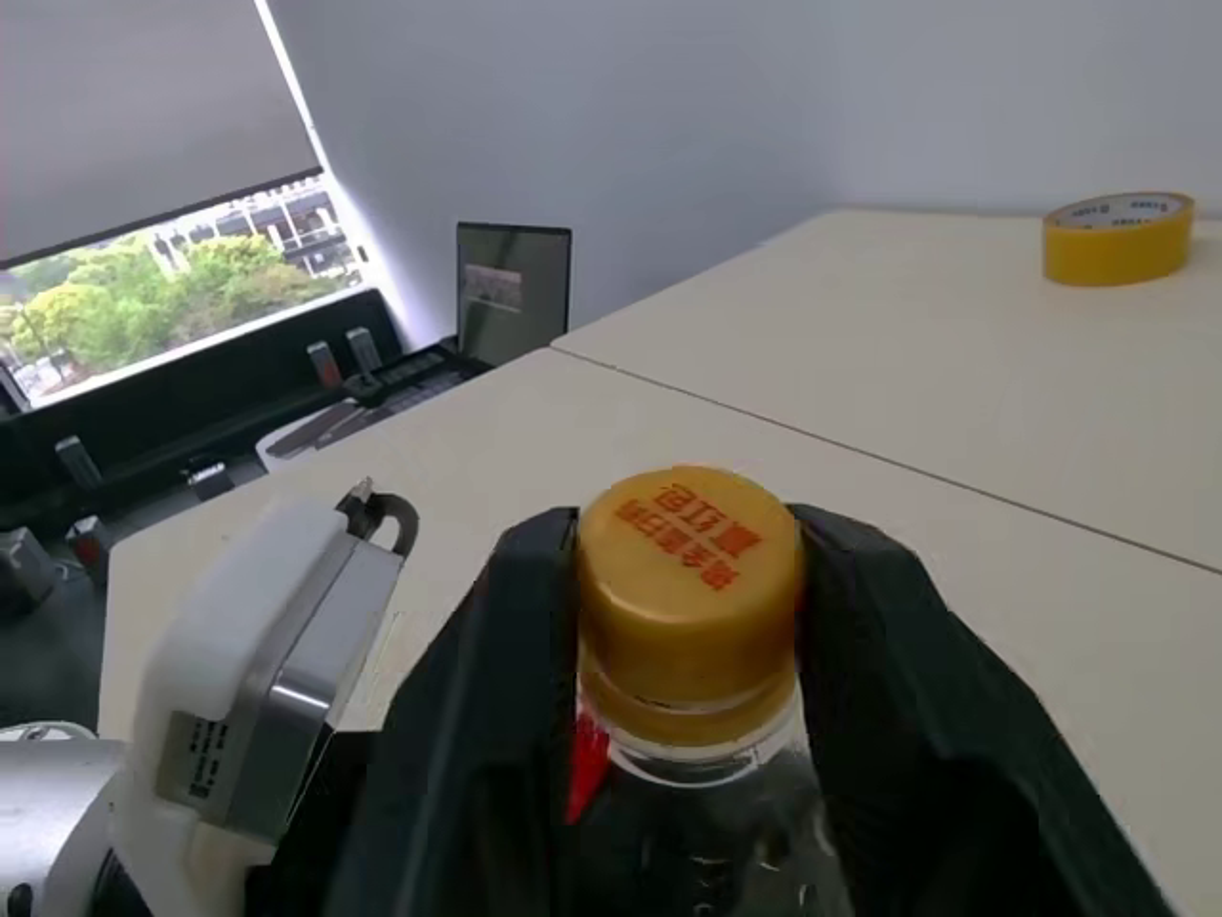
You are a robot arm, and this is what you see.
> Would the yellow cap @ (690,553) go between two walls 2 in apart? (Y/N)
Y
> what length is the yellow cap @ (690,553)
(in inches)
~1.3 in
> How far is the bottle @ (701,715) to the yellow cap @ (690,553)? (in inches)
~0.7 in
